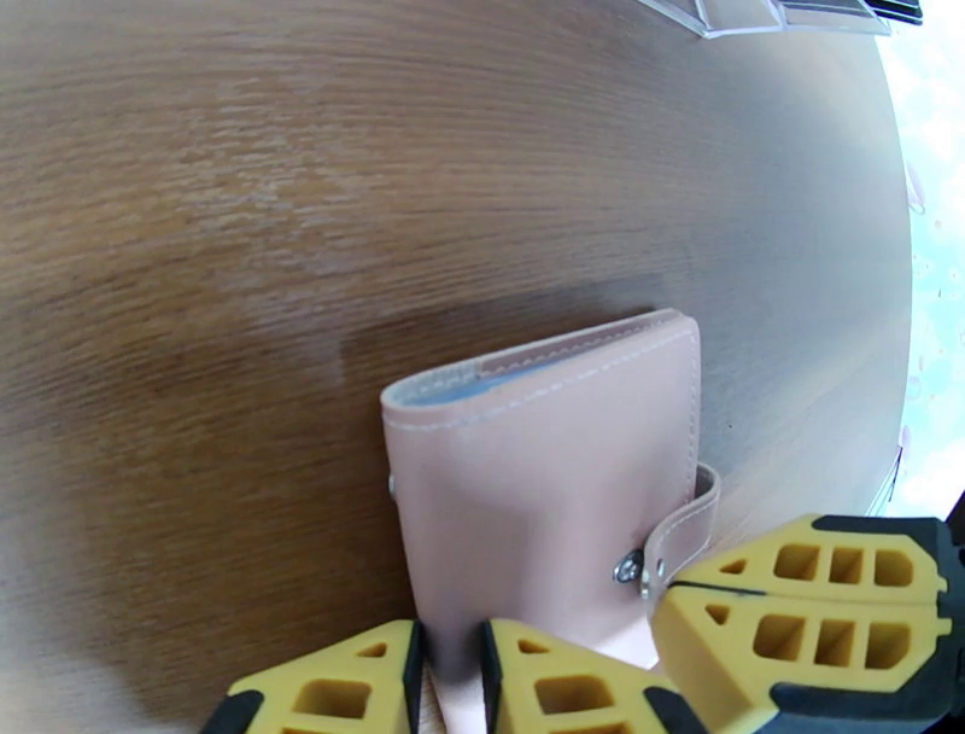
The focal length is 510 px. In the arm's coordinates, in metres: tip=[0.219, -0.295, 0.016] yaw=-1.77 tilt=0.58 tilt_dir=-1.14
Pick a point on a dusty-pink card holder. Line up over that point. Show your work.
Dusty-pink card holder: pixel (543, 484)
Going straight down, the gripper lands at: (452, 610)
Error right in the picture ≈ 0.009 m
Error up in the picture ≈ 0.032 m
Picture right, in the arm's axes = (cos(yaw), sin(yaw)) = (cos(-1.77), sin(-1.77)) = (-0.198, -0.980)
Picture up, in the arm's axes = (-sin(yaw), cos(yaw)) = (0.980, -0.198)
Move = error right × picture right + error up × picture up = 0.009 × (-0.198, -0.980) + 0.032 × (0.980, -0.198) = (0.030, -0.015) m
Target = tip + move = (0.219, -0.295) + (0.030, -0.015) = (0.249, -0.310) m
Length of the move = √(0.030² + (-0.015)²) = 0.034 m
Lined up to begin with (within 0.02 m)? 0.034 ≥ 0.02, so no
